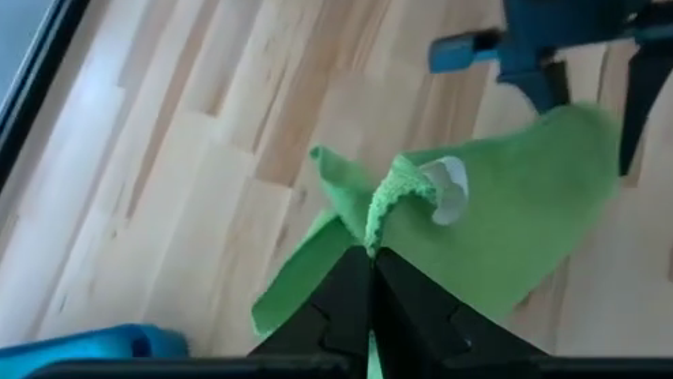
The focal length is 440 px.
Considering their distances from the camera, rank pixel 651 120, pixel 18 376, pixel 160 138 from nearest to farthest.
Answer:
pixel 18 376
pixel 651 120
pixel 160 138

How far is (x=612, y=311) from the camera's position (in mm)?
323

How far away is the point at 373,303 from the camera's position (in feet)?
0.290

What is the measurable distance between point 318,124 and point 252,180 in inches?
2.96

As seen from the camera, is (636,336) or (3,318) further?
(3,318)

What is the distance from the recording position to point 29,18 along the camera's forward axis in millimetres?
1631

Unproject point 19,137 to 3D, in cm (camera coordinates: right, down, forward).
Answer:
(-30.6, -5.1, 42.1)

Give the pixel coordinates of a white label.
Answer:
(443, 190)

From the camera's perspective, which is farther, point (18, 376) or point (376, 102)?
point (376, 102)

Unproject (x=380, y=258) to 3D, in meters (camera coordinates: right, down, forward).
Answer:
(0.010, 0.015, 0.097)

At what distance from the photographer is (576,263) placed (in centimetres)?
33.4

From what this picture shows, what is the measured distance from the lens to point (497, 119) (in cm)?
37.0

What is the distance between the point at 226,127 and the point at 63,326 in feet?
0.729

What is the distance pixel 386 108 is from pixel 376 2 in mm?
108

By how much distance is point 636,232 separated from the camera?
0.334 meters

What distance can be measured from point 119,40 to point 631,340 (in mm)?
518

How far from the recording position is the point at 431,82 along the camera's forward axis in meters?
0.385

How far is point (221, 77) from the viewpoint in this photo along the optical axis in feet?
1.356
